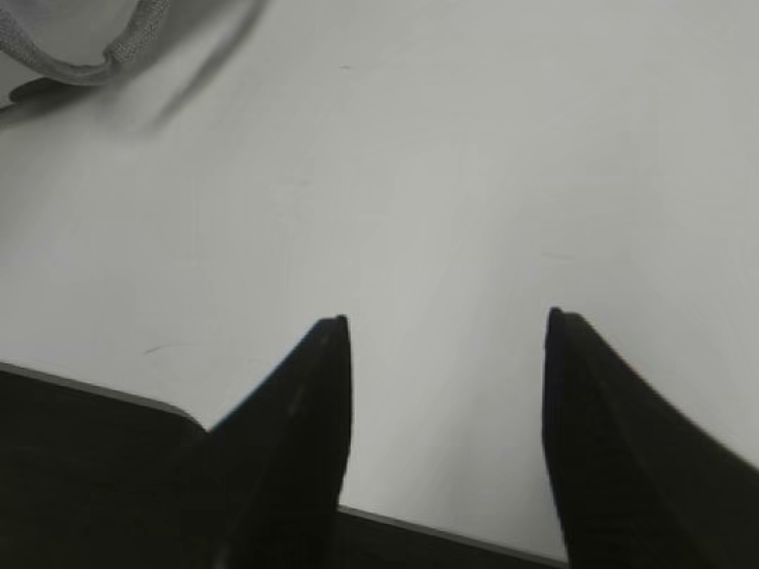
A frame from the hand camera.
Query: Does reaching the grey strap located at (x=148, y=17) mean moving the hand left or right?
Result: Left
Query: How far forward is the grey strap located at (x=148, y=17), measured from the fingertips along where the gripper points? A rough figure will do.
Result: About 32 cm
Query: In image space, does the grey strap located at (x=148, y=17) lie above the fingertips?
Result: Yes
